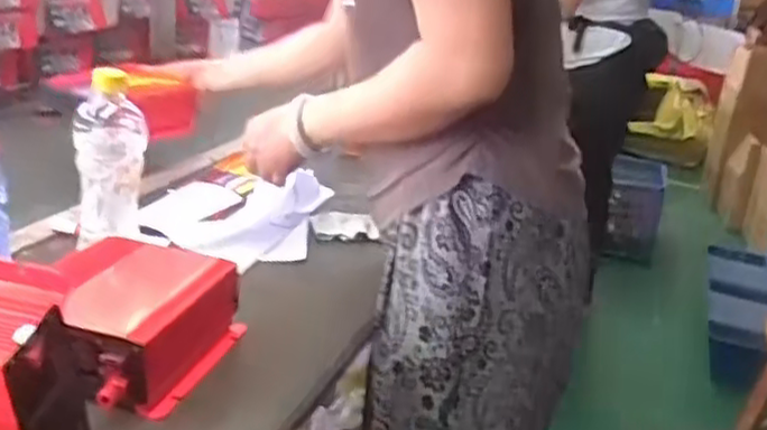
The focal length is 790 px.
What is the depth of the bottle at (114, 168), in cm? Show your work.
Endpoints: (109, 67), (109, 236)
Actual span ~ 17.0 cm
Apparent span = 236 - 67 = 169 px
Distance from the camera = focal length * actual span / apparent span = 790 * 17.0 / 169 = 79.5 cm
